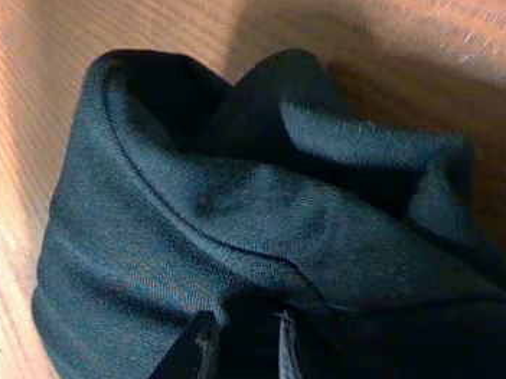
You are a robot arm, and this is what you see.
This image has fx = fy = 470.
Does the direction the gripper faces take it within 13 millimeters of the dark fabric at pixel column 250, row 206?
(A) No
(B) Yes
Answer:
(A)
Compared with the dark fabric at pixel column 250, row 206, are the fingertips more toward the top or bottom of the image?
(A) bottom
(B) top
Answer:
(A)
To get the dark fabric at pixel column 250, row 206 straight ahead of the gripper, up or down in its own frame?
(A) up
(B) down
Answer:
(A)
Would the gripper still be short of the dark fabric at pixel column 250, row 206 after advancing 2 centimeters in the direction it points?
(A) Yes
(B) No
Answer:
(B)
